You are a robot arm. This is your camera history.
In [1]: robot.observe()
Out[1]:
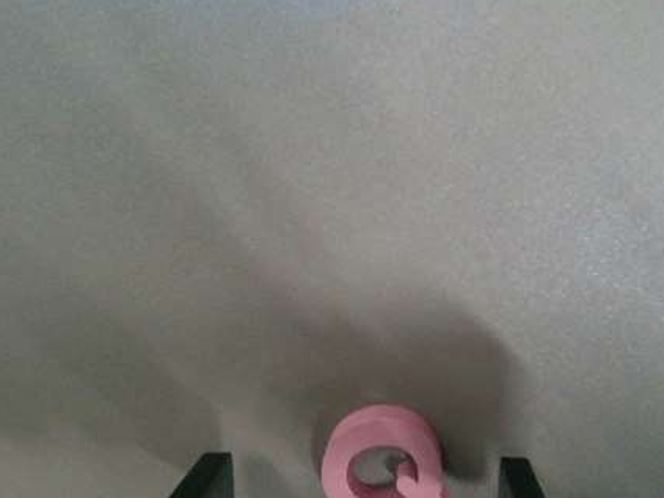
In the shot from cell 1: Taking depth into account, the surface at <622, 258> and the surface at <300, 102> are nine centimetres apart.
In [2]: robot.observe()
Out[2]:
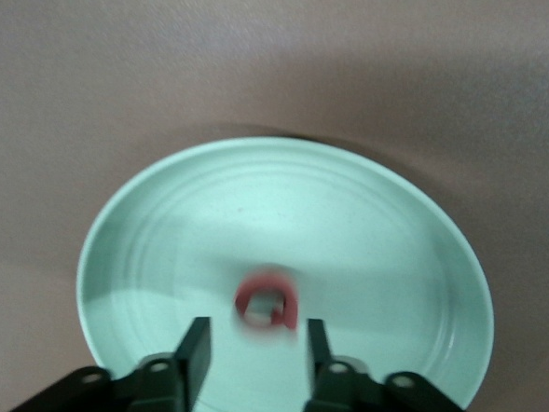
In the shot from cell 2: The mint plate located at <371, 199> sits sixteen centimetres from the camera.
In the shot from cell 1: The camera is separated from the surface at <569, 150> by fourteen centimetres.
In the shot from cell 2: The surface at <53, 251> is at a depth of twenty-one centimetres.
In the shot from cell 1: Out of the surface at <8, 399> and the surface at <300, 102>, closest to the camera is the surface at <300, 102>.
